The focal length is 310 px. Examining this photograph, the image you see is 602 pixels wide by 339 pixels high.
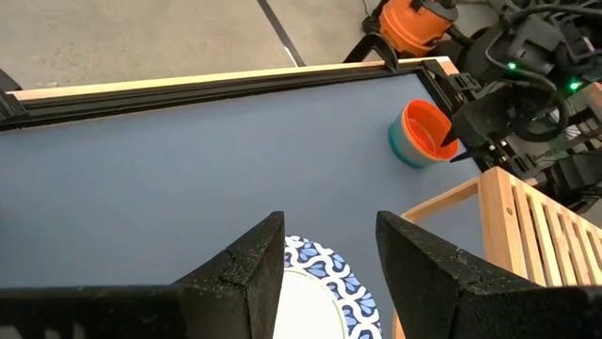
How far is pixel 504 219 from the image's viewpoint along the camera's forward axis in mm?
314

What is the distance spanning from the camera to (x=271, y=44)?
187.3 cm

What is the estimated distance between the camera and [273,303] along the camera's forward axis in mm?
84

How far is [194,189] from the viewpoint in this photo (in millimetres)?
361

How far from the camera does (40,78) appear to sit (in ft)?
3.840

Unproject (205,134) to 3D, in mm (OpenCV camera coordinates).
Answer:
(-129, -51, 401)

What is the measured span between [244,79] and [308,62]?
1596 millimetres

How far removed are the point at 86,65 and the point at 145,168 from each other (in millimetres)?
1272

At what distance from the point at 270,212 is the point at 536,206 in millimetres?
317

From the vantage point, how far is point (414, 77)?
700 mm

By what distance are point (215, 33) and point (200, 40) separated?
0.124 metres

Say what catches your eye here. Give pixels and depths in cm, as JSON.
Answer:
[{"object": "teal bowl", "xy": [403, 149], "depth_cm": 52.8}]

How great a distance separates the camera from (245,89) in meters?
0.453

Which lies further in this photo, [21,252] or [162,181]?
[162,181]

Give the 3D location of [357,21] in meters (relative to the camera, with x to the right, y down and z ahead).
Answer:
(0.446, -1.249, 2.498)

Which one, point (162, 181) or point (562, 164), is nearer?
point (162, 181)

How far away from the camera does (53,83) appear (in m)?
1.182
